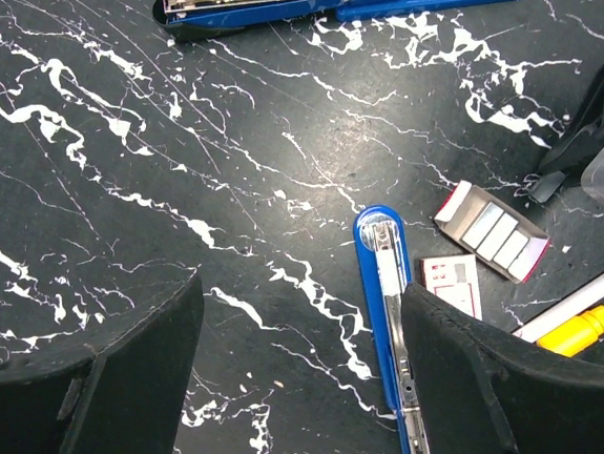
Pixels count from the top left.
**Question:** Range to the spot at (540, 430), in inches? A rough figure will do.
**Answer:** 2 in or so.

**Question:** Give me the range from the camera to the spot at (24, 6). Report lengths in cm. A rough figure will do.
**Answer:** It's roughly 35 cm from the lens.

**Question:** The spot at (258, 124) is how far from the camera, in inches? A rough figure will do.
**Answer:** Around 13 in.

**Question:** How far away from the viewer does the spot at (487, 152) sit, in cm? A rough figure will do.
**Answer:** I'd estimate 31 cm.

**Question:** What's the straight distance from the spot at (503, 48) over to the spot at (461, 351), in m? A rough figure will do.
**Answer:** Close to 0.30 m.

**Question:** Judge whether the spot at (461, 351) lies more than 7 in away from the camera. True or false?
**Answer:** false

